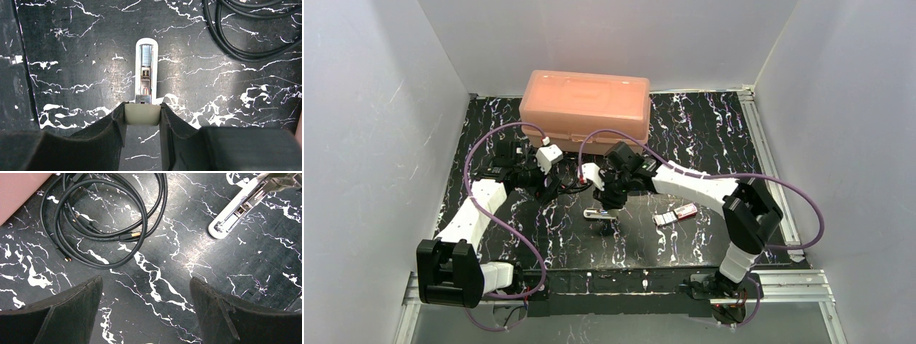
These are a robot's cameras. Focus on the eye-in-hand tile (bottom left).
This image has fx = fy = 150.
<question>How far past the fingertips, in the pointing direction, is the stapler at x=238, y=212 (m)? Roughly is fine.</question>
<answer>0.11 m</answer>
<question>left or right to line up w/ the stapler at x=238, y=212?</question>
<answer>right</answer>
